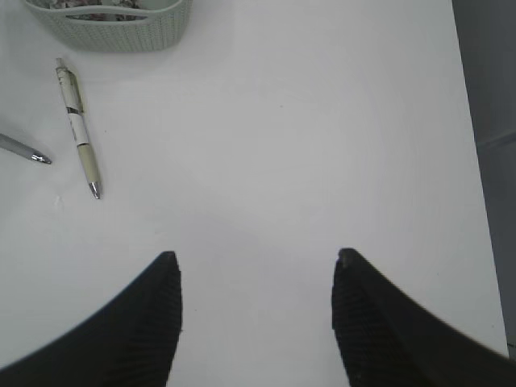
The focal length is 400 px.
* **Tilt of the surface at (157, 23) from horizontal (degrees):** 81°
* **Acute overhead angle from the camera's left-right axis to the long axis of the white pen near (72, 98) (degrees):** 73°
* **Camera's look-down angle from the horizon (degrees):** 79°
